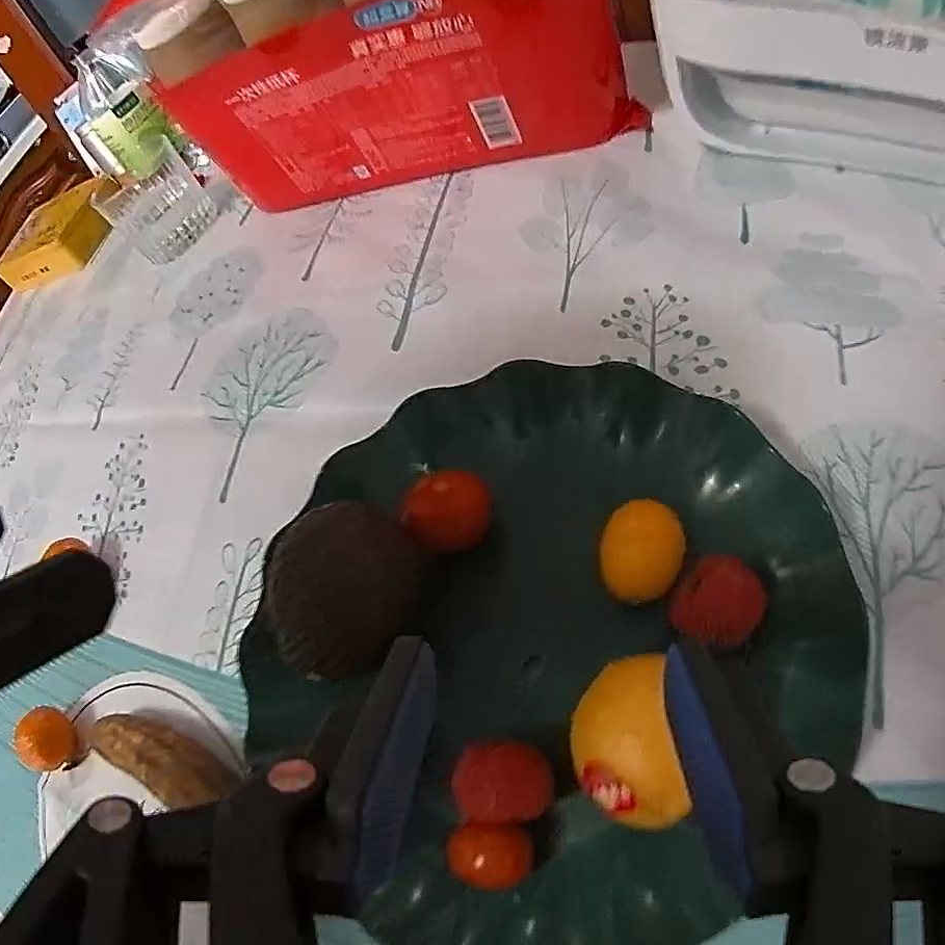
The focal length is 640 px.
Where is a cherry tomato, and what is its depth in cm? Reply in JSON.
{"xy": [490, 855], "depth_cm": 18.6}
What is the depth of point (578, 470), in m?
0.26
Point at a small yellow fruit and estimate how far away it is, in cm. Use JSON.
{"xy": [642, 548], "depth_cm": 21.6}
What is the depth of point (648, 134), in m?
0.36
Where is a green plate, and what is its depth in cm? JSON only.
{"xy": [817, 522], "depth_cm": 21.2}
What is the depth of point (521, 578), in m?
0.25
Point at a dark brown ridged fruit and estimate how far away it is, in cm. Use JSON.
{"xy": [344, 589], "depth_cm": 21.1}
